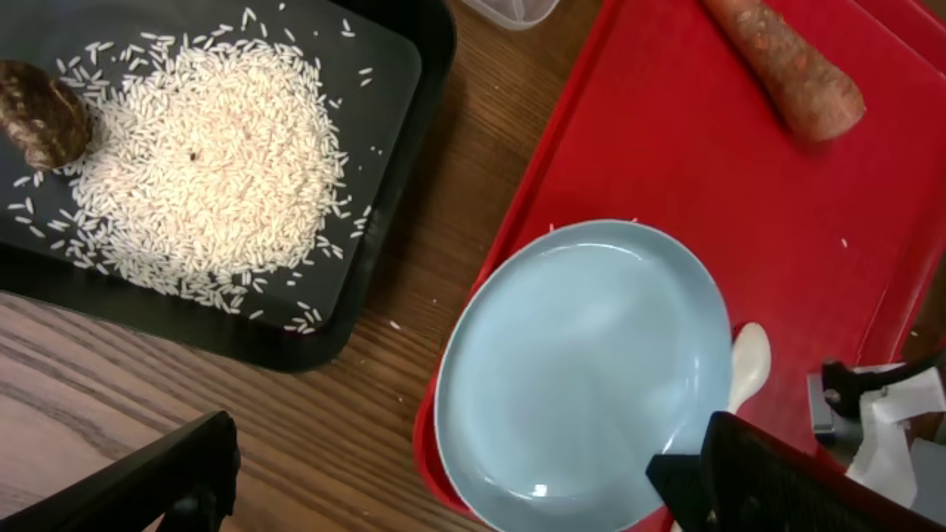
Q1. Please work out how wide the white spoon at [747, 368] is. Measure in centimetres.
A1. 2.3 centimetres

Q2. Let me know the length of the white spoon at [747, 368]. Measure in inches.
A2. 1.9 inches

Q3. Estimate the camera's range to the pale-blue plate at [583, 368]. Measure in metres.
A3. 0.288 metres

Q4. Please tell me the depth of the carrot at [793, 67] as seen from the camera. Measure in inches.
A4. 11.0 inches

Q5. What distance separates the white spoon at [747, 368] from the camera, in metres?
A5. 0.311 metres

